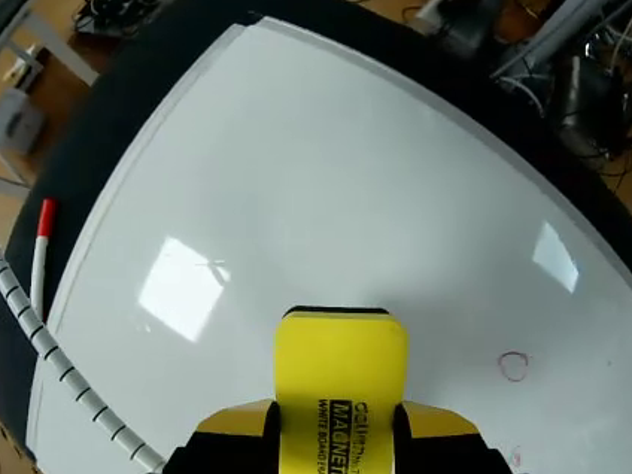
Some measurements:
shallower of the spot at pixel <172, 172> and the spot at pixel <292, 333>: The spot at pixel <292, 333>
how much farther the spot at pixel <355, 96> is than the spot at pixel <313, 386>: 143 millimeters
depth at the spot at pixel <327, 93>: 243 millimeters
